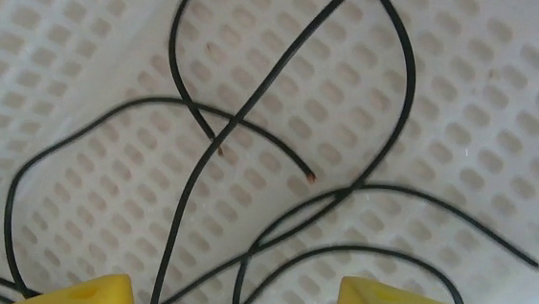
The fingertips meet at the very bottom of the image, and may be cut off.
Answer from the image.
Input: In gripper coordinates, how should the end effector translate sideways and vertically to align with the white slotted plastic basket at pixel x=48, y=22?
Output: left: 6.9 centimetres and up: 5.5 centimetres
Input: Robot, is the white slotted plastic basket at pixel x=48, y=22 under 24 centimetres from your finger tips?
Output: yes
